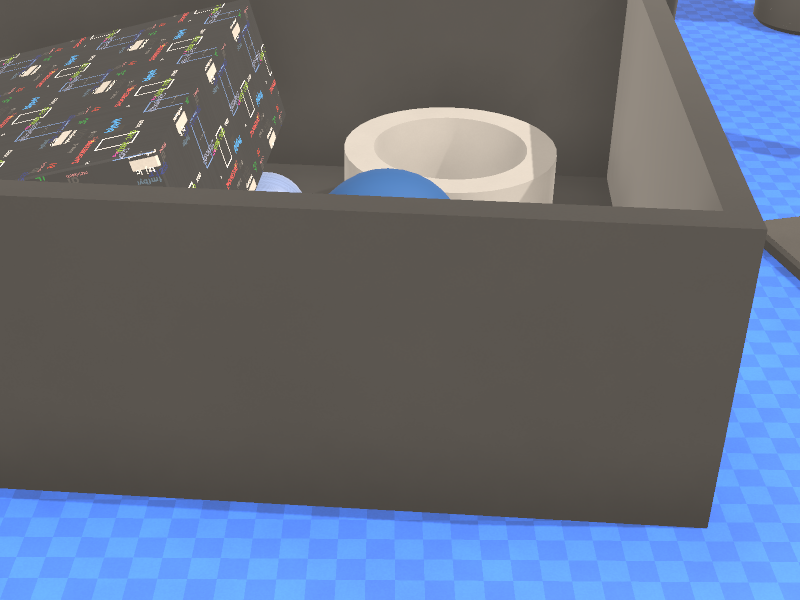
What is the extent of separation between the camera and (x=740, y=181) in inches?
14.99

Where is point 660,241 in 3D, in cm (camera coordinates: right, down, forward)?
(8.0, -1.8, 35.6)

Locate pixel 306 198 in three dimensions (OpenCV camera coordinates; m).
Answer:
(-0.029, -0.032, 0.365)

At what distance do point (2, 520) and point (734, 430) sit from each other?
28.1 cm

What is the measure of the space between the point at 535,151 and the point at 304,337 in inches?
8.99

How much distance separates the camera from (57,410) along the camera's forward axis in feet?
1.33

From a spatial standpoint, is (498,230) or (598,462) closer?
(498,230)

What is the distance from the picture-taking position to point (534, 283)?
1.203ft

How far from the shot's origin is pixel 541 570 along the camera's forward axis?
39.4 cm

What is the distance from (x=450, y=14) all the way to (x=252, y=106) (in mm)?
126

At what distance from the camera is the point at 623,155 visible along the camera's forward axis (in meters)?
0.59

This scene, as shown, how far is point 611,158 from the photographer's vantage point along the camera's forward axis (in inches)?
25.29

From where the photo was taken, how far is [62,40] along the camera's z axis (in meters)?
0.64

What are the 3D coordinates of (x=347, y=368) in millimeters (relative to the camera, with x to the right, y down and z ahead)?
(-18, 23, 388)

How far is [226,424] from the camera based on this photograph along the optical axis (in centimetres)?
40.4

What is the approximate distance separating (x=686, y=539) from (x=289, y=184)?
259mm

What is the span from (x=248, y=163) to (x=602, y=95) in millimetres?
210

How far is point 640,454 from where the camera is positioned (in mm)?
398

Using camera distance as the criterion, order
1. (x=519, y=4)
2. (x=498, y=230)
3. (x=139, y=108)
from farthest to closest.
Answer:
(x=519, y=4), (x=139, y=108), (x=498, y=230)

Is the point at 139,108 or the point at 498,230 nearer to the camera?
the point at 498,230

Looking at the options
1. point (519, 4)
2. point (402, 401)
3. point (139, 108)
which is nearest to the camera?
point (402, 401)

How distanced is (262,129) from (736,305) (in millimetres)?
284
